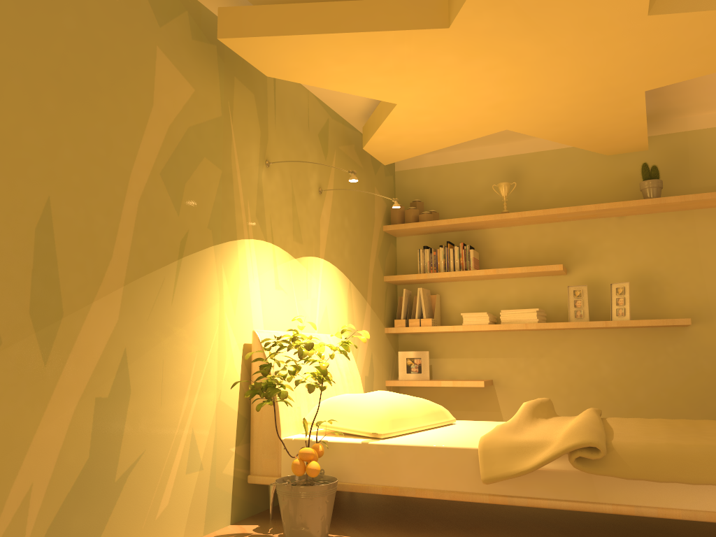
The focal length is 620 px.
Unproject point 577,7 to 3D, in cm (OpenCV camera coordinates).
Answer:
(90, -106, 252)

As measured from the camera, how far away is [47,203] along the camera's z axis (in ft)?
6.74

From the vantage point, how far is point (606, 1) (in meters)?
2.49

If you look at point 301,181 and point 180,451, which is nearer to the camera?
point 180,451

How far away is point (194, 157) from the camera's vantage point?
109 inches

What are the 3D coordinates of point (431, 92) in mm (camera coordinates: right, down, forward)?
(392, -943, 3324)

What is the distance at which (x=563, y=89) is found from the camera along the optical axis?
130 inches

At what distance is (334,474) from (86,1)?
215 cm

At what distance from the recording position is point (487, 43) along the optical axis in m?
2.81

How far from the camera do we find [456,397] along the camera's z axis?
477 cm

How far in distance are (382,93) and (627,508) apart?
2.27 meters

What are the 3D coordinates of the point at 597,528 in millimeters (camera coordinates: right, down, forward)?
(1046, 1137, 2707)

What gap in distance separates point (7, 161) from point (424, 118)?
2366 millimetres

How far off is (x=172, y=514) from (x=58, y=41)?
1.83 meters

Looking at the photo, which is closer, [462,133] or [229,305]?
[229,305]

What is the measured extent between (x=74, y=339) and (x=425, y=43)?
6.29 ft

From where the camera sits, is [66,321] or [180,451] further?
[180,451]

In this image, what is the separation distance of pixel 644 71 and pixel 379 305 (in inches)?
94.4

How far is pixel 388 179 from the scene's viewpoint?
5059 mm

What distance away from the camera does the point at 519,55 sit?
2924mm

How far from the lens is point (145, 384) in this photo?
2.41 m

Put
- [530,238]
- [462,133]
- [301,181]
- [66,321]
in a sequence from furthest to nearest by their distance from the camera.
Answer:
[530,238]
[462,133]
[301,181]
[66,321]

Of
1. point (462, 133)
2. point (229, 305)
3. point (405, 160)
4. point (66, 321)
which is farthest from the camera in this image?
point (405, 160)
